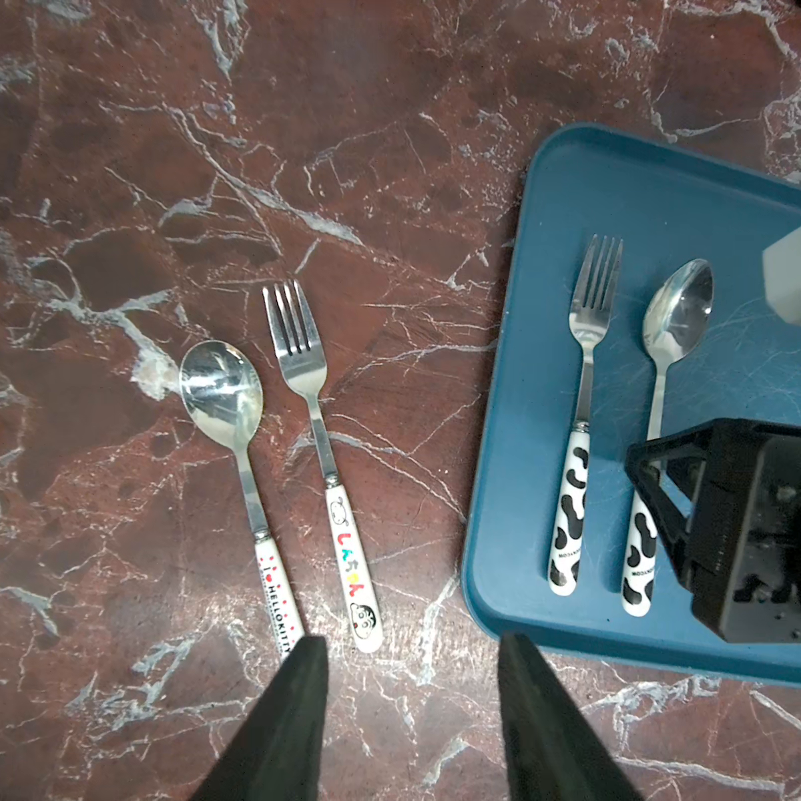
The distance from the fingertips to the cow-handled fork located at (593, 312) is 20.9 centimetres.
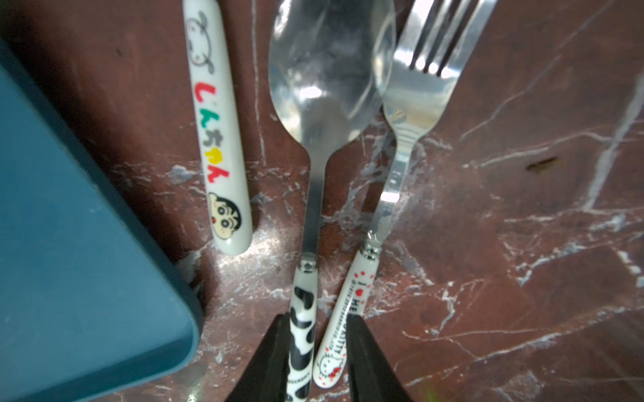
The distance from the fingertips to the cow-print spoon located at (323, 87) is 8.7 centimetres.
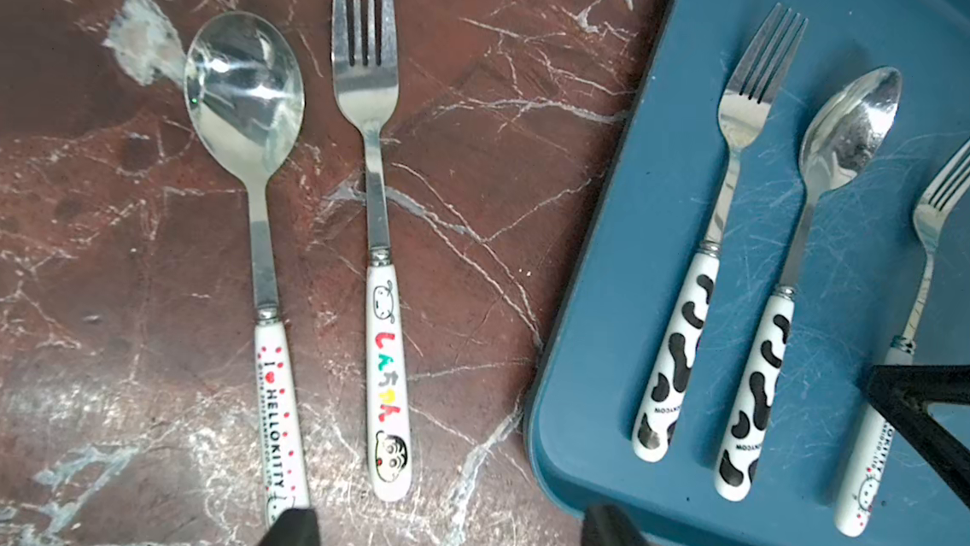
The distance from the fingertips to the red-dotted spoon is 13.3 centimetres.
